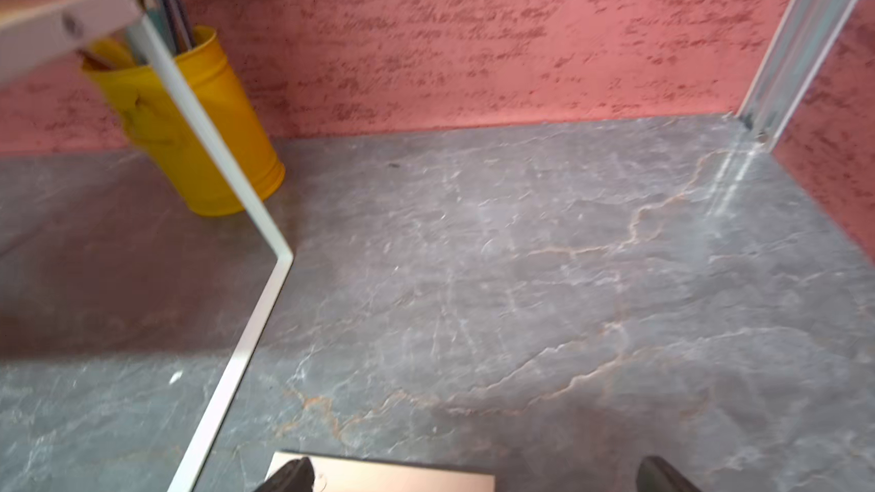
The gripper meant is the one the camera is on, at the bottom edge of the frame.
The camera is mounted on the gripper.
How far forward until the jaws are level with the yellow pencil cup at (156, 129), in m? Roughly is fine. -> 0.21m
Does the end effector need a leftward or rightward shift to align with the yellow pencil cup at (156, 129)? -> left
